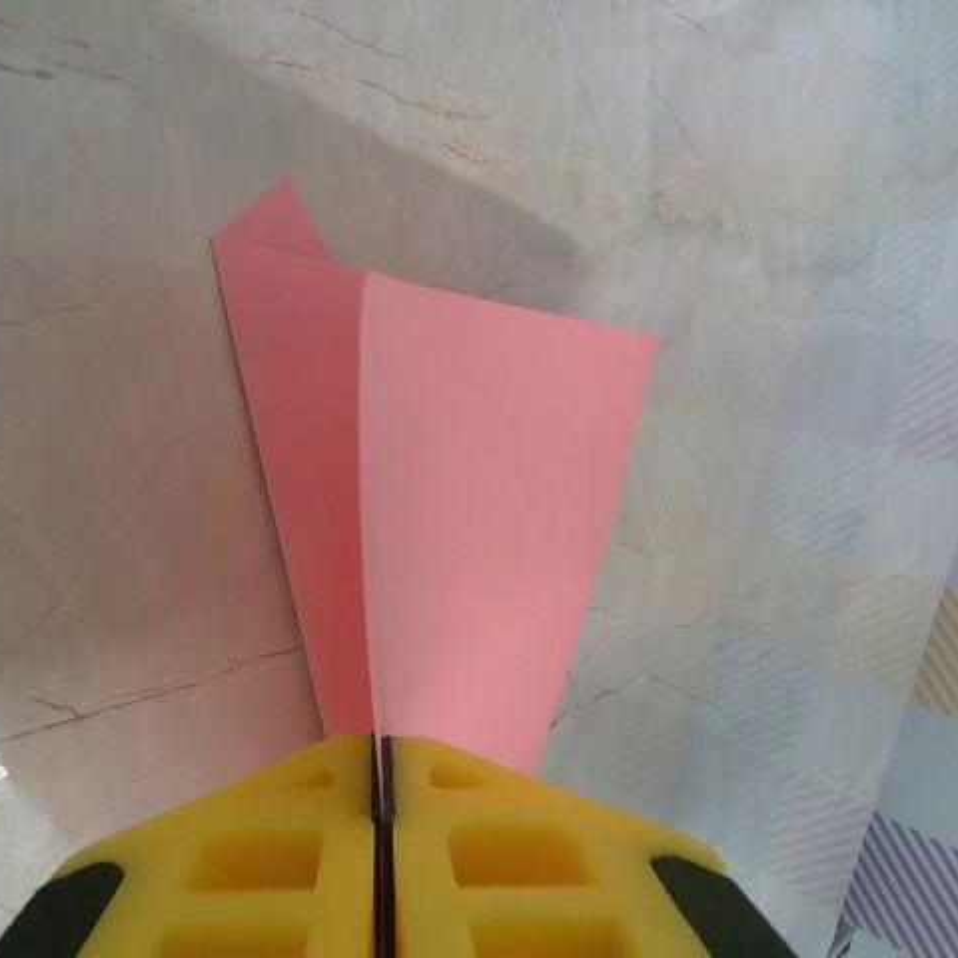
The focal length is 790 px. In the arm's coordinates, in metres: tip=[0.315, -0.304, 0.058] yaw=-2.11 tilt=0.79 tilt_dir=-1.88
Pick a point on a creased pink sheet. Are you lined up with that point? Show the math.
Creased pink sheet: at (478, 517)
Where the gripper would land if lowered vertically: (203, 662)
Gap right in the image ≈ 0.063 m
Gap up in the image ≈ 0.007 m
Image right, in the arm's axes = (cos(yaw), sin(yaw)) = (cos(-2.11), sin(-2.11)) = (-0.513, -0.858)
Image up, in the arm's axes = (-sin(yaw), cos(yaw)) = (0.858, -0.513)
Move = gap right × image right + gap up × image up = 0.063 × (-0.513, -0.858) + 0.007 × (0.858, -0.513) = (-0.026, -0.058) m
Target = tip + move = (0.315, -0.304) + (-0.026, -0.058) = (0.289, -0.362) m
Length of the move = √((-0.026)² + (-0.058)²) = 0.064 m
Lined up (within 0.02 m)? 0.064 ≥ 0.02, so no
